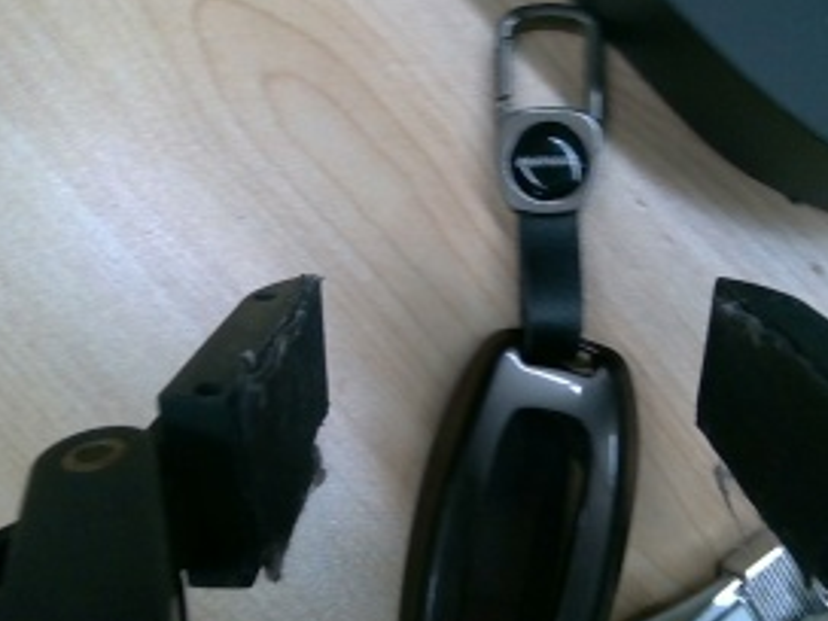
With y measured upward from the image's bottom edge, is the y of the dark glossy key fob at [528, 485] greater than the y of the round badge?
=> no
If a spotlight crossed the photo starting at the right edge, would it light the round badge before or after lighting the centre?
=> before
Which side of the round badge do I nudge, left or right, so it ends up closer to the middle of the image?
=> right
